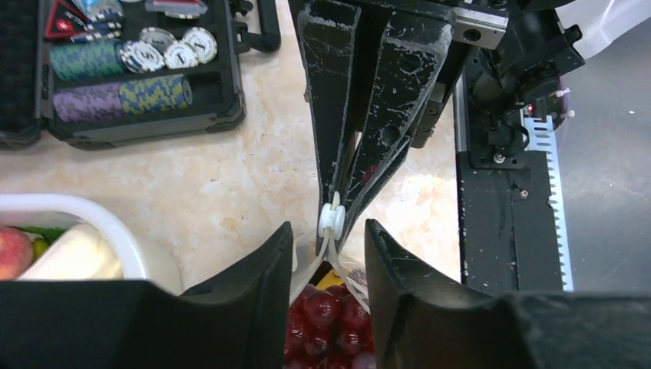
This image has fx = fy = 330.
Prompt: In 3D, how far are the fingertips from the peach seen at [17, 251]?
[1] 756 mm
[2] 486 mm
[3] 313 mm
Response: [3] 313 mm

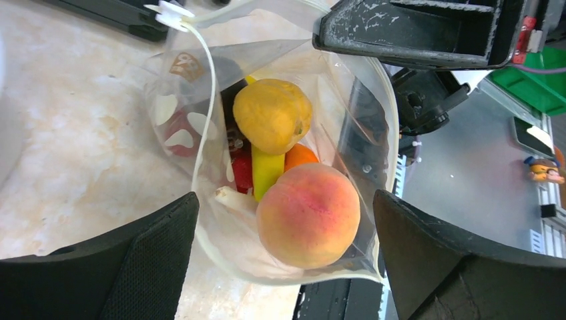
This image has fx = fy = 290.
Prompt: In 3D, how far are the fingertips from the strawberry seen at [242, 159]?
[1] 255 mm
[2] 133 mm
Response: [2] 133 mm

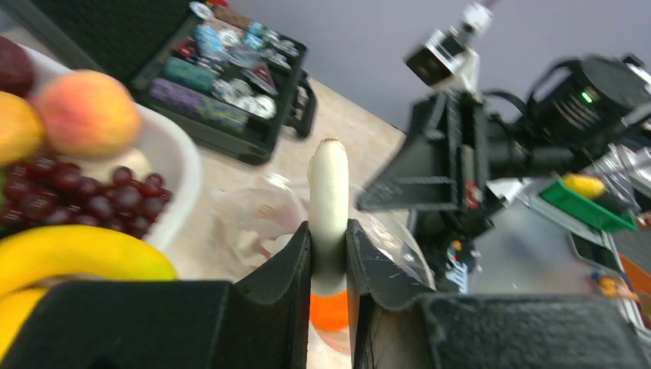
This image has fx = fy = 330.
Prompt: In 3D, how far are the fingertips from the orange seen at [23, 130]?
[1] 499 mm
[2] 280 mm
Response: [2] 280 mm

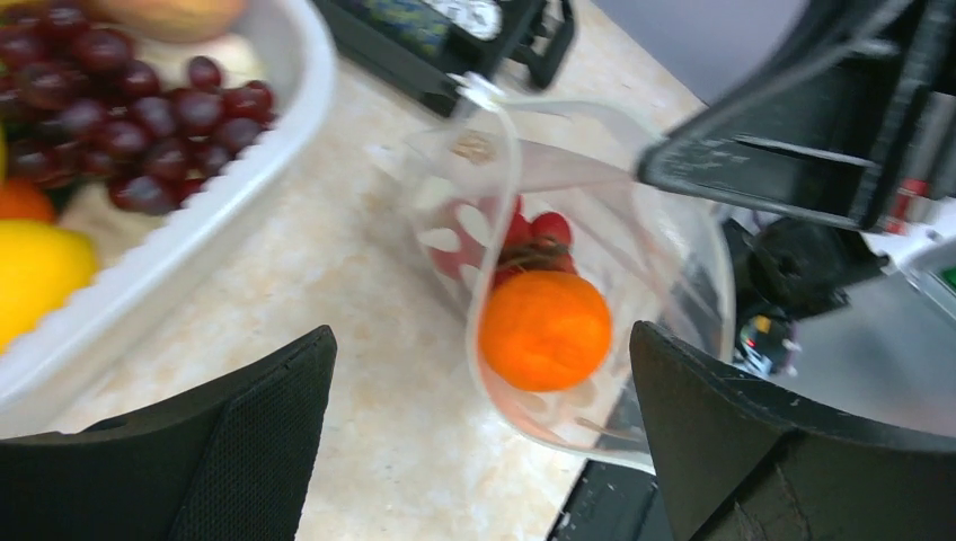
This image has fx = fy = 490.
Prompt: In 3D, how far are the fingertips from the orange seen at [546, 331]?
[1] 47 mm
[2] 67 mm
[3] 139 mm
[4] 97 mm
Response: [3] 139 mm

